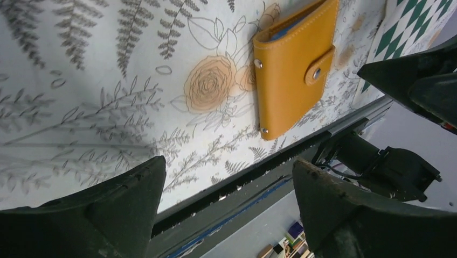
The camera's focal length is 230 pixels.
Is the straight-line separation between the white leaf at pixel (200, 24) and the gripper's fingertips more than 170 mm? Format: JSON
Answer:
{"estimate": false}
Is the small orange book-like card holder at pixel (294, 48) positioned left of the gripper? Format: JSON
Answer:
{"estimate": false}
